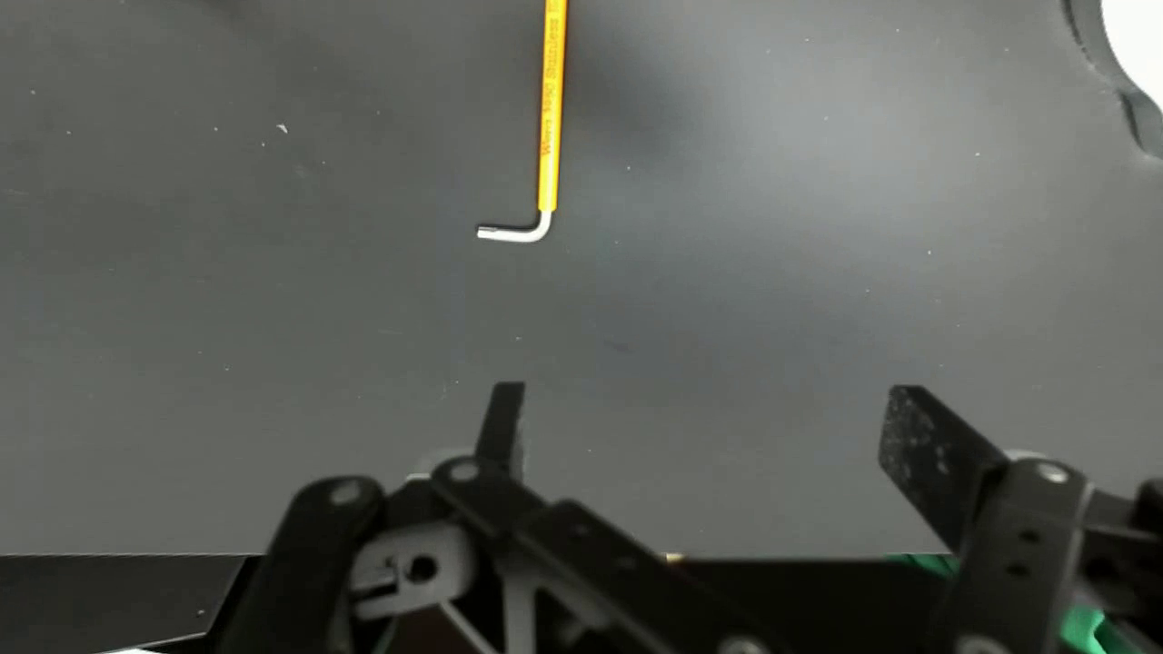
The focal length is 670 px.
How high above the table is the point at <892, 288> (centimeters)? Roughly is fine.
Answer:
~0 cm
